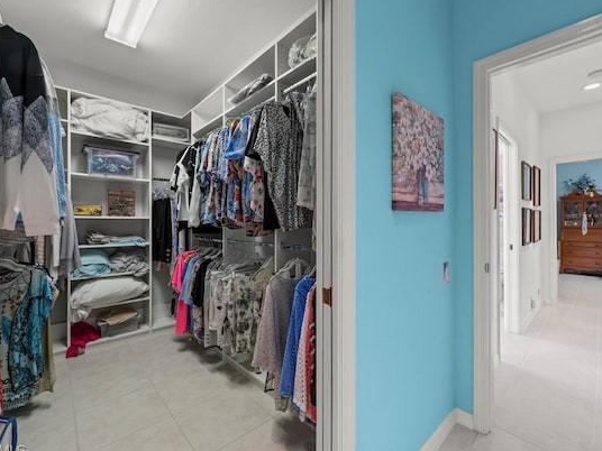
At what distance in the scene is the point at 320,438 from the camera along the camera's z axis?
1159 mm

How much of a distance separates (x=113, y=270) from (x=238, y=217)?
1835 millimetres

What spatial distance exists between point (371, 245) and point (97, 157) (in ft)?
9.64

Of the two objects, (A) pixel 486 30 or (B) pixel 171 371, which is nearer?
(A) pixel 486 30

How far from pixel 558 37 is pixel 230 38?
2.21 meters

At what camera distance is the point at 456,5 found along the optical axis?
171cm

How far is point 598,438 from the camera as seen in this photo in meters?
1.60

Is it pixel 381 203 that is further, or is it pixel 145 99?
pixel 145 99

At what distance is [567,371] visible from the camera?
2296mm

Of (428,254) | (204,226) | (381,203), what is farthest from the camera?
(204,226)

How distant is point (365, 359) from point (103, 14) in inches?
114

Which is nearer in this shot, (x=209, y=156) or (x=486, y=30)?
(x=486, y=30)

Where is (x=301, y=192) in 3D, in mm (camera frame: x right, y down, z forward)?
(5, -169, 1490)

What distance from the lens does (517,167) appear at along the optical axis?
9.99 feet

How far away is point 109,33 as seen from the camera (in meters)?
2.37

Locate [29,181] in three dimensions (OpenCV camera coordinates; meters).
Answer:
(-0.89, -0.15, 0.98)

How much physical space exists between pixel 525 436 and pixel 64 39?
438 cm

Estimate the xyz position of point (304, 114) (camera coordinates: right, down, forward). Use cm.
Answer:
(2, -60, 159)

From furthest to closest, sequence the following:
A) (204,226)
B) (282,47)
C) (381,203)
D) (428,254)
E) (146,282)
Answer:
(146,282)
(204,226)
(282,47)
(428,254)
(381,203)

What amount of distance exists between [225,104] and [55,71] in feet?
5.69

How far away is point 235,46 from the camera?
256cm

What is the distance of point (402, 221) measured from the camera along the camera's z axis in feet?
4.36

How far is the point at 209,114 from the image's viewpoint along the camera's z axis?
3.23 m
